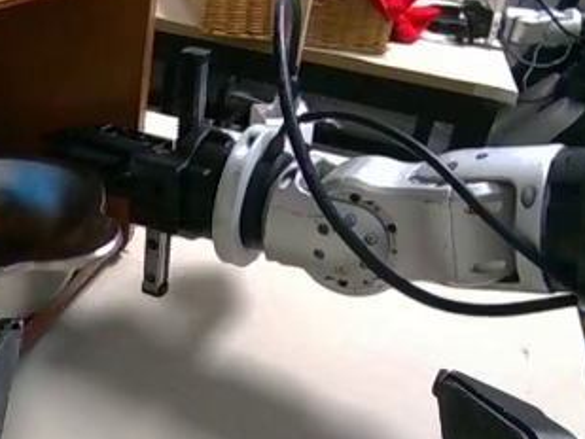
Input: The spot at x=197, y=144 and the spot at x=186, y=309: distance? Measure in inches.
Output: approximately 4.5 inches
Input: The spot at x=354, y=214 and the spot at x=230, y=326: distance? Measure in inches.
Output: approximately 4.9 inches
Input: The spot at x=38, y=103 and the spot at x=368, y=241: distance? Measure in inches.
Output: approximately 8.7 inches
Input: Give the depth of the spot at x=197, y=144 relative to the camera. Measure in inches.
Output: approximately 14.5 inches
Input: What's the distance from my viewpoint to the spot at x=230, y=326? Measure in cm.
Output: approximately 42.8 centimeters
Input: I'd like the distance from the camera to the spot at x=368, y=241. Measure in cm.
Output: approximately 34.0 centimeters
